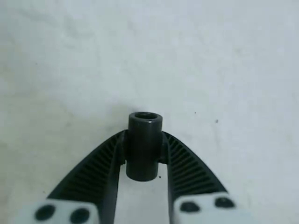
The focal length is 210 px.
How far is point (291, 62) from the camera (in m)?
0.13
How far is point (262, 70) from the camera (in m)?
0.13
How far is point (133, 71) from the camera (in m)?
0.13
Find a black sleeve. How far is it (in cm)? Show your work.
Location: (143, 148)
Opposite edges: (143, 112), (143, 181)
Apparent size = 181 - 112 = 69 px
Actual size ~ 4.1 cm
Distance = focal length * actual size / apparent size = 210 * 4.1 / 69 = 12.5 cm
